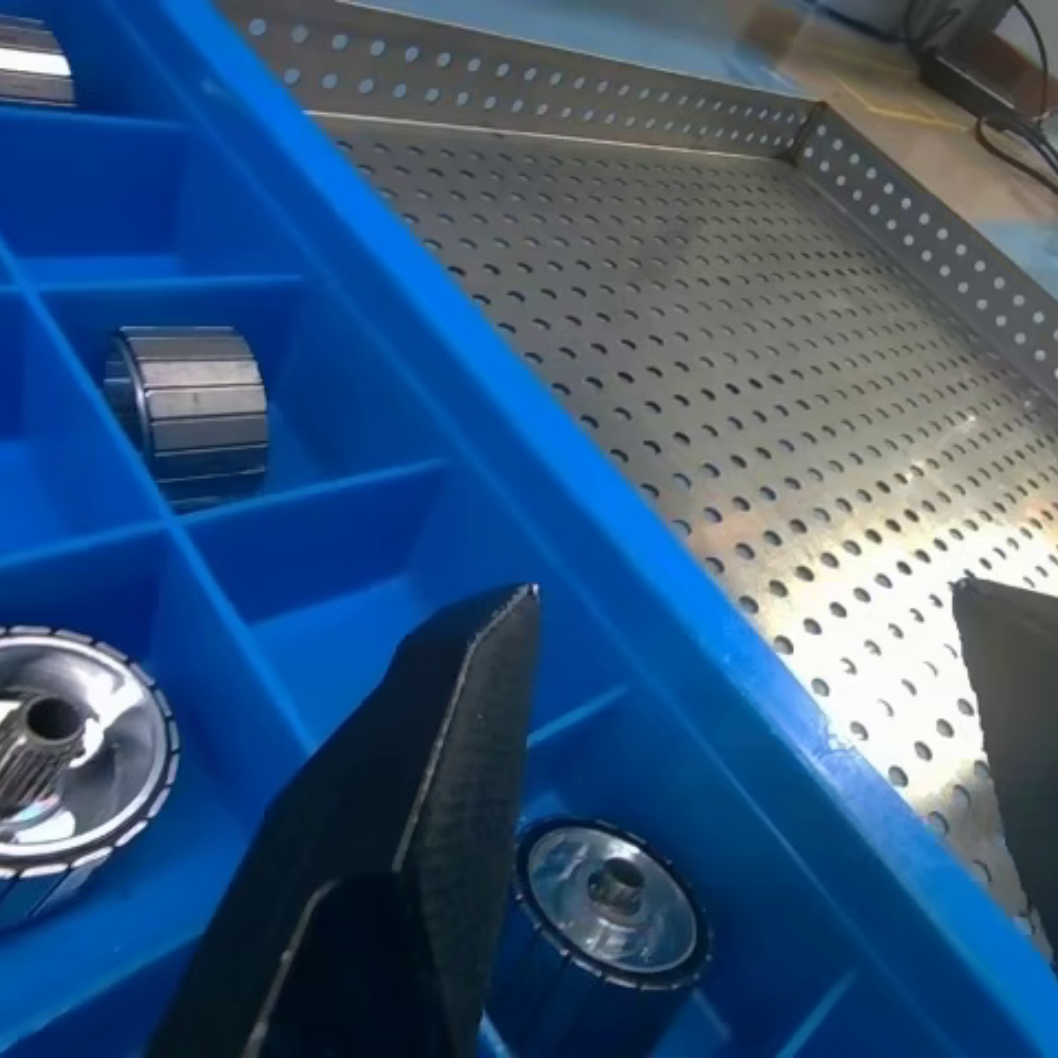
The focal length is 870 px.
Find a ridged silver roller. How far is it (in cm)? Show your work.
Location: (62, 732)
Opposite edges: (63, 631), (63, 902)
Apparent size = 902 - 631 = 271 px
Physical size ~ 3.8 cm
Distance = focal length * physical size / apparent size = 870 * 3.8 / 271 = 12.2 cm
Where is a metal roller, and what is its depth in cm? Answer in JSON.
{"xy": [3, 60], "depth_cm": 18.8}
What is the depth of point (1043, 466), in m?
0.405
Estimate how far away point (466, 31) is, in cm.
32.8
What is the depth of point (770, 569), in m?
0.254
